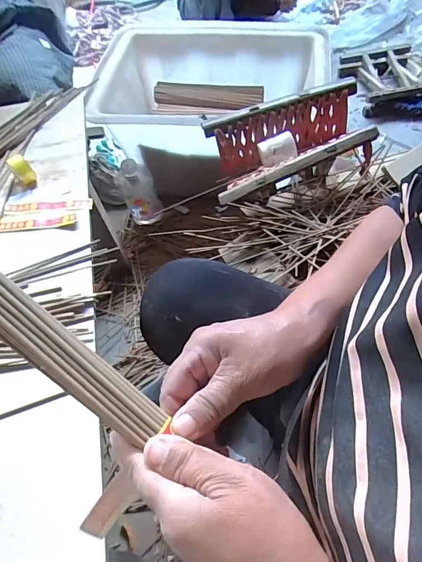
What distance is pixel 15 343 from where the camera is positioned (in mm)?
223

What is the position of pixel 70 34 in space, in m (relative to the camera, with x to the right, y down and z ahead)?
(-0.605, -1.063, 1.715)

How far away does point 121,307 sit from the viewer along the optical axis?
0.960 metres

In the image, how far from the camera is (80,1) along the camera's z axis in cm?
188.2

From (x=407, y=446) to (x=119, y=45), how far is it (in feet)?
4.154

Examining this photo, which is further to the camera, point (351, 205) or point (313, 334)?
point (351, 205)

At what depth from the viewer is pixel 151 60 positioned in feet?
3.637

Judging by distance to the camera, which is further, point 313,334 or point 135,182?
point 135,182

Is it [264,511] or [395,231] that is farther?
[395,231]

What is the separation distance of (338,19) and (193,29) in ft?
2.829

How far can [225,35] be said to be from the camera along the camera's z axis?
1.057 metres

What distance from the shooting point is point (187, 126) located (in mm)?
866

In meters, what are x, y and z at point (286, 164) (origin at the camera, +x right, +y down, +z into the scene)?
(0.141, -0.218, 0.714)

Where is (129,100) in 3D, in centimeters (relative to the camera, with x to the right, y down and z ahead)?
(-22.1, -49.0, 106.9)

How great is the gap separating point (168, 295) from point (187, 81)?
0.894 m

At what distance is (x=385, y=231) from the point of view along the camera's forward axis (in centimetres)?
32.2

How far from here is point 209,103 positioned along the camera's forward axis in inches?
44.51

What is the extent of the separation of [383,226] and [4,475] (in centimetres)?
41.3

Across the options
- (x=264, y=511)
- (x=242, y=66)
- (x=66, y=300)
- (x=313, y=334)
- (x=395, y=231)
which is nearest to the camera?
(x=264, y=511)

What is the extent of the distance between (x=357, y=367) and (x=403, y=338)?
0.109ft

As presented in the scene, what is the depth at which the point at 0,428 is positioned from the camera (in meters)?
0.386

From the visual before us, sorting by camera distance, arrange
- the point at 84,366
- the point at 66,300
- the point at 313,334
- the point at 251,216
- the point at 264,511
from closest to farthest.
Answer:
the point at 264,511
the point at 84,366
the point at 313,334
the point at 66,300
the point at 251,216

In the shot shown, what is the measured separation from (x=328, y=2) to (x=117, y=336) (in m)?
1.682
